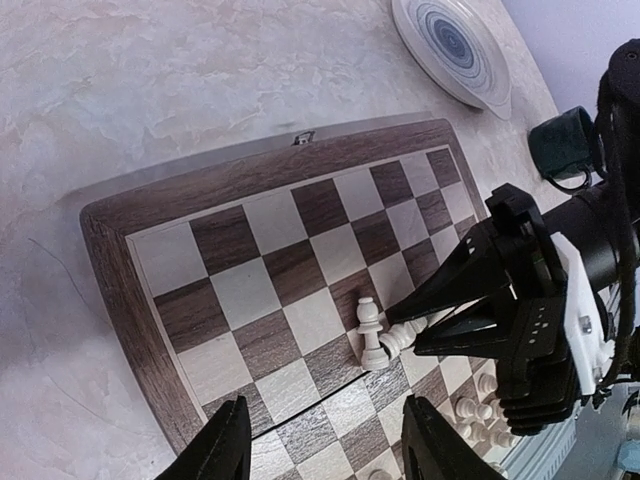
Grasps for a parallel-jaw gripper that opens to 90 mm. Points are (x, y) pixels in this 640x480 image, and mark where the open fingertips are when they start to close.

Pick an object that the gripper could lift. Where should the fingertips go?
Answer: [[462, 444], [470, 370]]

